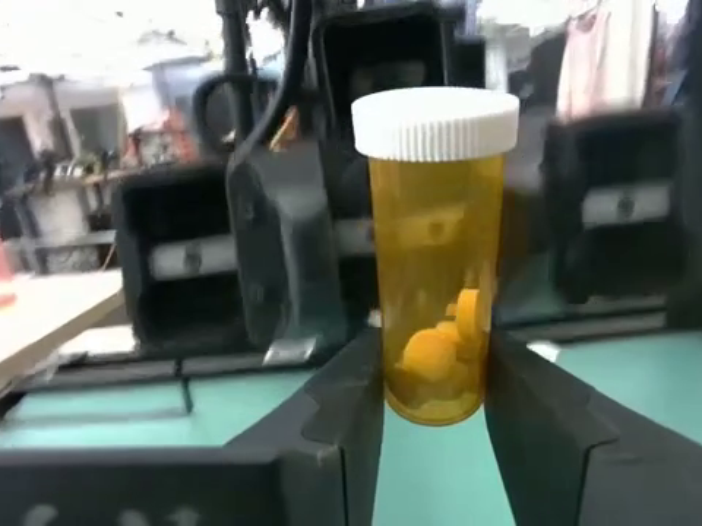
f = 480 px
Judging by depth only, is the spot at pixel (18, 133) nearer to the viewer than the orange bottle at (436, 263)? No.
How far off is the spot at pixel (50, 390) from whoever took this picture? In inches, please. Looking through the camera, the spot at pixel (50, 390) is about 21.5 inches away.
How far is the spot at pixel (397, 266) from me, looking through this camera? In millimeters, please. The distance between the lens and the spot at pixel (397, 266) is 84 millimeters.
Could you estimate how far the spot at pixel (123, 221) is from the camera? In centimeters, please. From the lens, the spot at pixel (123, 221) is about 15.4 centimeters away.
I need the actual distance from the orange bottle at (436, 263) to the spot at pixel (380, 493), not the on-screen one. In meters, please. The orange bottle at (436, 263) and the spot at pixel (380, 493) are 0.295 meters apart.
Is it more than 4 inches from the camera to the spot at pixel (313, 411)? No.
